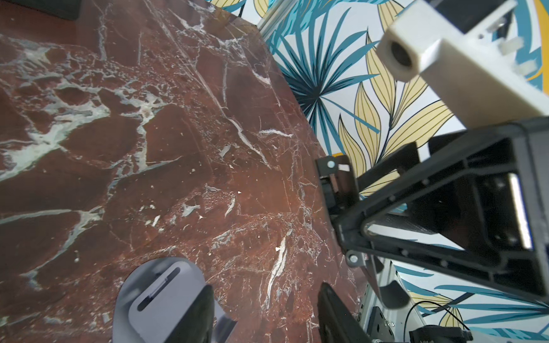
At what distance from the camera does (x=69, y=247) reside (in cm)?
16.2

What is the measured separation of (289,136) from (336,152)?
0.697 ft

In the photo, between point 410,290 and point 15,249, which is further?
point 410,290

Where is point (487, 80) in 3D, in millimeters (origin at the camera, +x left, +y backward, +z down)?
(-108, -112, -43)

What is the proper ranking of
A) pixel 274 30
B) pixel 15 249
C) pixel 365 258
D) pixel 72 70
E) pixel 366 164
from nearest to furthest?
pixel 365 258, pixel 15 249, pixel 72 70, pixel 366 164, pixel 274 30

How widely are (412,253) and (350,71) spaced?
22.67 inches

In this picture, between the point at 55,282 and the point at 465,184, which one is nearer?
the point at 465,184

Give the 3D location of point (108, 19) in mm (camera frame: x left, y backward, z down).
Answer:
(221, -273, -190)

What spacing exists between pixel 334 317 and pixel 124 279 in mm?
190

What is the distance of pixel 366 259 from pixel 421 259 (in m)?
0.026

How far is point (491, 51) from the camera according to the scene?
111 mm

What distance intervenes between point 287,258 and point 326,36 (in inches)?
22.24

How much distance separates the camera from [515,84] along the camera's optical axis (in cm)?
10.5

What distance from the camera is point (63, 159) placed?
0.182m

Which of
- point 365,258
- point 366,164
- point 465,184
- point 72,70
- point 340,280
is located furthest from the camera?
point 366,164

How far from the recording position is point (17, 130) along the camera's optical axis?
6.55 inches

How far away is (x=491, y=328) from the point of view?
1.790 ft

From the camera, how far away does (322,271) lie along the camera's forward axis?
386 millimetres

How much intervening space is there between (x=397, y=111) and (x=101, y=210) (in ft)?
2.013

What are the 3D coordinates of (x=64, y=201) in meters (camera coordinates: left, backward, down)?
(0.177, -0.171, 0.024)

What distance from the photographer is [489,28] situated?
0.111m

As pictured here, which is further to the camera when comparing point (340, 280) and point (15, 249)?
point (340, 280)

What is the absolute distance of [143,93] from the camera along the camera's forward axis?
0.266 m
